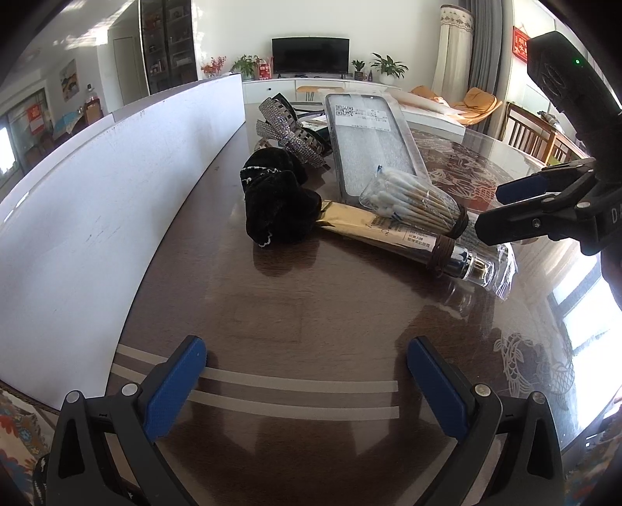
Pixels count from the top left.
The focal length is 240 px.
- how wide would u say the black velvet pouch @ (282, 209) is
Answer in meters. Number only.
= 0.045
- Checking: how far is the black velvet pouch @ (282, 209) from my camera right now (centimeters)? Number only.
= 14.3
